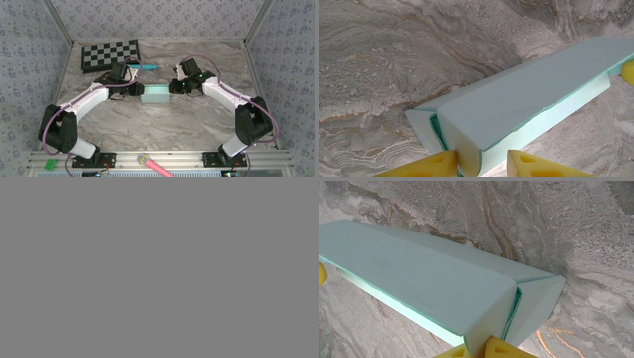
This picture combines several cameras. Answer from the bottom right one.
Aiming the tool tip at the paper box at (420, 280) without moving forward requires 28 mm to the left and 24 mm up.
Relative to the camera, the paper box at (420, 280) sits at a depth of 102 mm.
